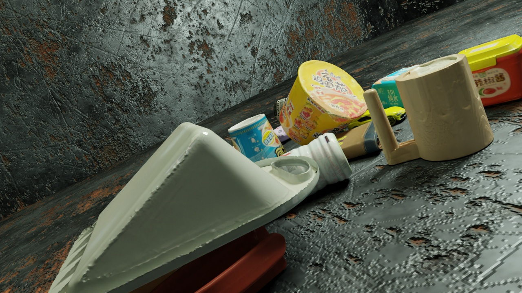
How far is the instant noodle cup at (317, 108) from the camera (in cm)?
67.7
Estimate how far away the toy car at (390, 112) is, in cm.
67.1
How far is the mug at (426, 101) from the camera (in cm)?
45.6
